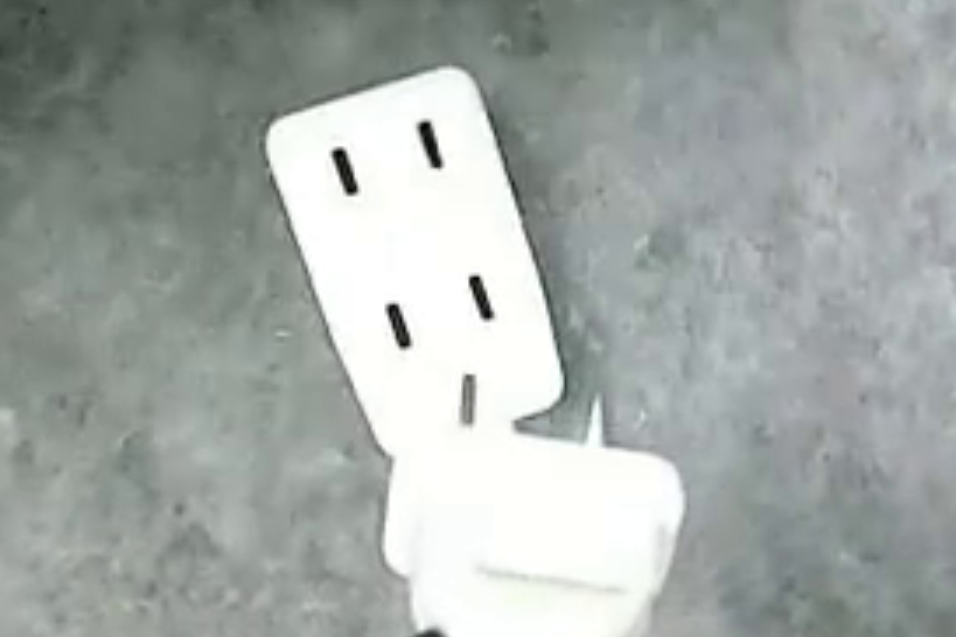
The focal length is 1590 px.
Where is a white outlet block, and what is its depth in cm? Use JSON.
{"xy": [390, 176], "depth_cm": 23.2}
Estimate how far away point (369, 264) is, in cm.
23.3
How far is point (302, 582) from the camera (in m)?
0.244
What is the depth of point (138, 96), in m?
0.229
